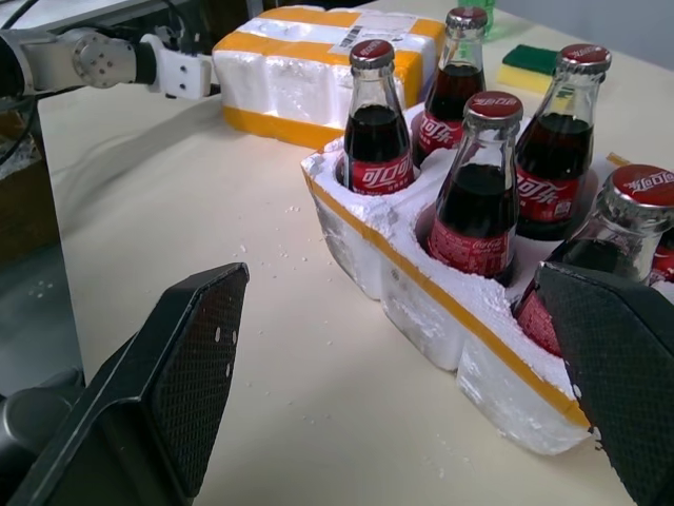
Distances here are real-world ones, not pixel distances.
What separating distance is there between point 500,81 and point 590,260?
479 millimetres

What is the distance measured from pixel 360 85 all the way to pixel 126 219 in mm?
314

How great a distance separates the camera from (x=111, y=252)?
421 mm

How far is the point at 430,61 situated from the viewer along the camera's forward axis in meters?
0.462

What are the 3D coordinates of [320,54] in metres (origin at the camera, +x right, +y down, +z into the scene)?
(-0.014, -0.220, 0.459)

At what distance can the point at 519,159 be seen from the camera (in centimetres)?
27.1

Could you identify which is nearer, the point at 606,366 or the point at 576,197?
the point at 606,366

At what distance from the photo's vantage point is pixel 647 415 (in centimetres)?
6.5

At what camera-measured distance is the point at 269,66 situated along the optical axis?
47.0cm

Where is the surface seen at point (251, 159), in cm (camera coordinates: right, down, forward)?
(-10.0, -11.3, 50.4)

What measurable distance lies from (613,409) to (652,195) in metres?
0.122

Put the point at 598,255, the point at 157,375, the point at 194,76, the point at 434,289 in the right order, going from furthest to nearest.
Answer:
the point at 194,76 > the point at 434,289 > the point at 598,255 > the point at 157,375

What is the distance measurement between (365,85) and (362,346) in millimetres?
188

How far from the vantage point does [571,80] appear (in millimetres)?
231

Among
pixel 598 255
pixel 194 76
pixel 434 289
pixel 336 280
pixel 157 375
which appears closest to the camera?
pixel 157 375

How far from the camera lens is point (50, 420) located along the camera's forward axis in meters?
0.422

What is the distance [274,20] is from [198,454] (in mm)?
581

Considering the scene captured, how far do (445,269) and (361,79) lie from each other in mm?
129

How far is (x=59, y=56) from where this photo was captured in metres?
0.405

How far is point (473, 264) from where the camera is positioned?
0.812 feet

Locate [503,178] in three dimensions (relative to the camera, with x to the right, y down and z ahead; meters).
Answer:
(0.091, -0.039, 0.221)

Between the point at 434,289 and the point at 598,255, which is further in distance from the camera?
the point at 434,289

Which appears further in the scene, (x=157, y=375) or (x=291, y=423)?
(x=291, y=423)
